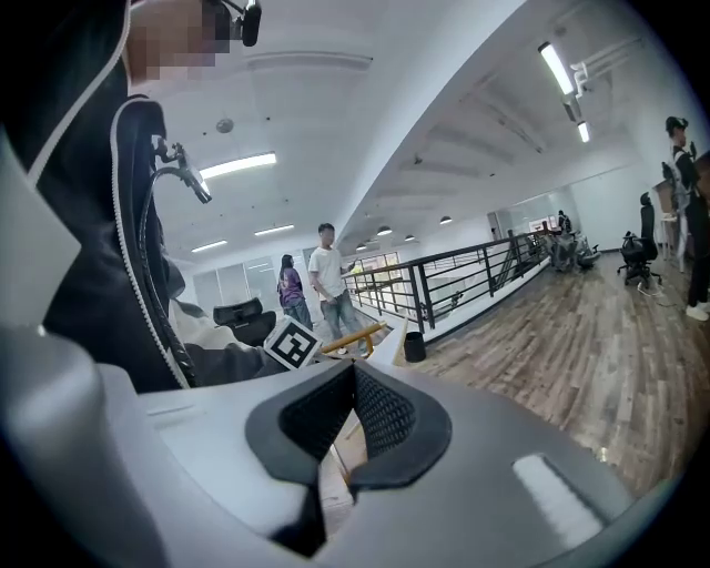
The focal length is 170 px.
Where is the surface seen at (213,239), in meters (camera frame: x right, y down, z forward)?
(-4.881, -1.237, 4.654)

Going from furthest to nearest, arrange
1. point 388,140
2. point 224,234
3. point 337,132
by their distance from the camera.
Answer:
1. point 224,234
2. point 337,132
3. point 388,140

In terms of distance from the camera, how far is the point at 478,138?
9.165 ft

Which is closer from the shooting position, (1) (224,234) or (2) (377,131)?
(2) (377,131)

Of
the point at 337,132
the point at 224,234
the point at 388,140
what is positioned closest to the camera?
the point at 388,140

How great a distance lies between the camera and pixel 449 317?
2181 millimetres

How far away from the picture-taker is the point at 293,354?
0.211m

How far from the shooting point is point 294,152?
9.046 ft

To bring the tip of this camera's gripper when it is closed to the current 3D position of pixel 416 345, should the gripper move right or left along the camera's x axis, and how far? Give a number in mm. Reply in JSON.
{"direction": "right", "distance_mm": 620}

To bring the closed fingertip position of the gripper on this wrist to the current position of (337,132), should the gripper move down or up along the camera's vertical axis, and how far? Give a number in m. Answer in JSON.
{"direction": "up", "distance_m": 2.664}

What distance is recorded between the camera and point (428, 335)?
1881 millimetres

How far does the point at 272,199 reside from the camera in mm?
4206

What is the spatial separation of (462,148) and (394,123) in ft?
11.329

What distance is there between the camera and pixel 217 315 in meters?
0.901

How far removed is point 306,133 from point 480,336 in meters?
4.017

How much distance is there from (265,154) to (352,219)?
6.829ft

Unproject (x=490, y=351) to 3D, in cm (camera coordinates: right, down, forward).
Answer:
(129.9, 73.3, 127.2)

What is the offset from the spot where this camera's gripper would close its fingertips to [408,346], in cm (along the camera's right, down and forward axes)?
(54.9, 68.2, 149.1)

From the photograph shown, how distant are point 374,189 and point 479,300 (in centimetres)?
249.9

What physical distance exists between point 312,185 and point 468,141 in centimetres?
417.8

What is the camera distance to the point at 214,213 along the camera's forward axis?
12.492 feet

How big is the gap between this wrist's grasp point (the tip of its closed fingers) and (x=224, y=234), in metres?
6.645

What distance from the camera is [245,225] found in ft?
16.474

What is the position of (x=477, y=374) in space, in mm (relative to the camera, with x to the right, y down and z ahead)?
(989, 808, 1066)

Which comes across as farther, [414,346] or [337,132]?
[337,132]

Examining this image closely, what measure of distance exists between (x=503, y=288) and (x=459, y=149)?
357.9cm
